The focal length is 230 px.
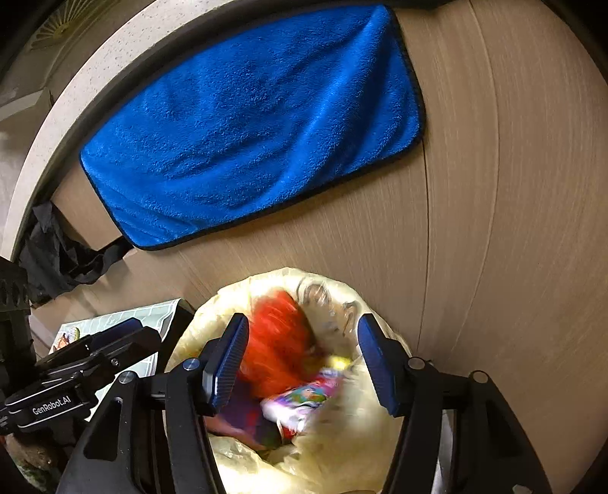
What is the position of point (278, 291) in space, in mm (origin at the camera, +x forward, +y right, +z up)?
(253, -26, -37)

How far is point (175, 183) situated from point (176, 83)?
3.94 inches

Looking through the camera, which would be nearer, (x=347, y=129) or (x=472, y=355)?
(x=347, y=129)

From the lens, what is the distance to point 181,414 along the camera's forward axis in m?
0.049

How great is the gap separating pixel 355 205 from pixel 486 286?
185mm

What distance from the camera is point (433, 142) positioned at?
0.183 metres

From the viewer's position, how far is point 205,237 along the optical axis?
0.822 feet

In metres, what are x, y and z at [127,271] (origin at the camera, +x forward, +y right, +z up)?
(0.284, -0.269, -0.022)

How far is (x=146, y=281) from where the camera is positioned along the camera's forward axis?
0.294 meters

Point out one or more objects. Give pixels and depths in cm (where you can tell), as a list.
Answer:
- blue towel (247,129): 17.4 cm
- pale yellow bag (342,452)
- knotted red plastic bag (277,342): 22.3 cm
- blurred colourful wrapper (300,399)

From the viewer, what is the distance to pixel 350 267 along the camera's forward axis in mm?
282

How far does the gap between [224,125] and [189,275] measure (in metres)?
0.199

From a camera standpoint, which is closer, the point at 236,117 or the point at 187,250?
the point at 236,117

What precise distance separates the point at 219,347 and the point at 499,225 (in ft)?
0.806

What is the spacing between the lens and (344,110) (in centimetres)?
16.3

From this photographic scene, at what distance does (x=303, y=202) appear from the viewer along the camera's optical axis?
22.9cm

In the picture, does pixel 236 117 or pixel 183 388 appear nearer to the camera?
pixel 183 388

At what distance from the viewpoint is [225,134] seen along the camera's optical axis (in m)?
0.174
